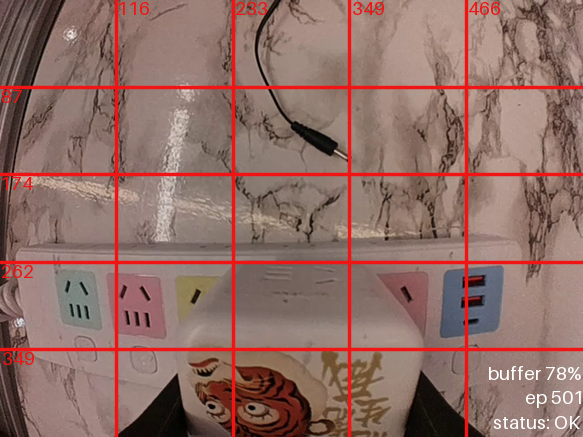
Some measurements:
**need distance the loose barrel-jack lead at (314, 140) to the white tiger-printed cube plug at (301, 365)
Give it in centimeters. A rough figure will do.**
12 centimetres

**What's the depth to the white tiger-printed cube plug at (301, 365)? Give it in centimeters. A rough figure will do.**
6 centimetres

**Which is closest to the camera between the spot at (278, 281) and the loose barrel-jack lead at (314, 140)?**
The spot at (278, 281)

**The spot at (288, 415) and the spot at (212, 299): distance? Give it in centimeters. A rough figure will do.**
3 centimetres

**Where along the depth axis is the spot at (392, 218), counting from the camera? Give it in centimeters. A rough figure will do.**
16 centimetres

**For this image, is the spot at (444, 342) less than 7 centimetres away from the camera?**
No

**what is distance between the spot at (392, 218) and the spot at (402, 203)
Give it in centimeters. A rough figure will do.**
1 centimetre

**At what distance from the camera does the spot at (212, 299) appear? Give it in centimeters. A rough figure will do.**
7 centimetres

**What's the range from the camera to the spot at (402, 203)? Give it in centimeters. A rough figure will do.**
16 centimetres

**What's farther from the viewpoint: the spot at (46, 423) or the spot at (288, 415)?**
The spot at (46, 423)

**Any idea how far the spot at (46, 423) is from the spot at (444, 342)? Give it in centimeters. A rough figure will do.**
33 centimetres

